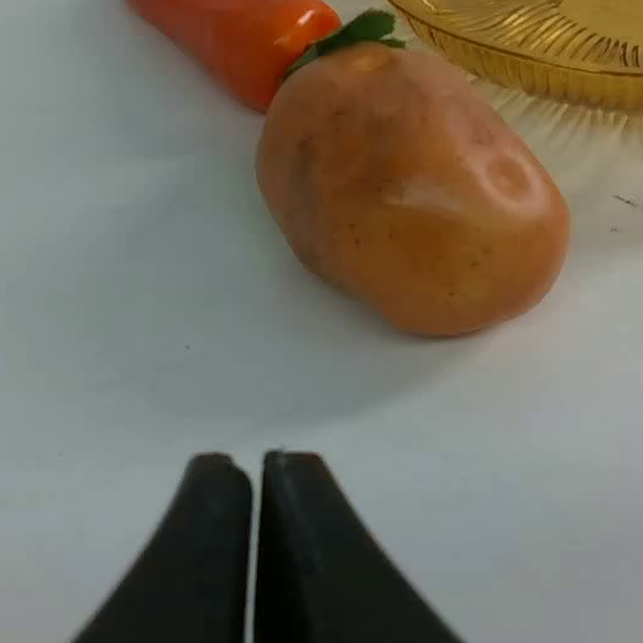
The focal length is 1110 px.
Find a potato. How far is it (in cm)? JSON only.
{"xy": [413, 198], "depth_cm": 25.3}
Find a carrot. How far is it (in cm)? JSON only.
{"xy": [249, 22], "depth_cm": 35.4}
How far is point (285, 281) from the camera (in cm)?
31.5
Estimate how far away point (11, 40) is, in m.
0.435
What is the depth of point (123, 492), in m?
0.267
